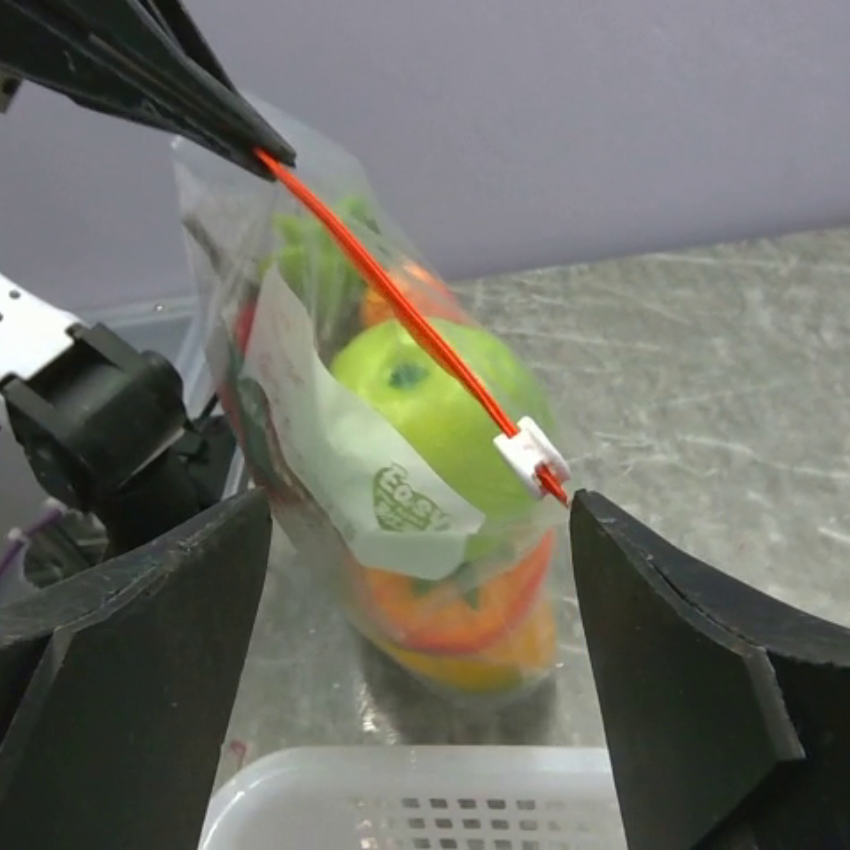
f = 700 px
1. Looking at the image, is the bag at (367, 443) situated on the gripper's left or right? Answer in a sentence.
Compared with the jaws, the bag is off to the left.
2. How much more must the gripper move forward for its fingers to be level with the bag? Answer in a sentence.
Projected onto the approach axis, the distance from the fingertips to the bag comes to 3.4 centimeters.
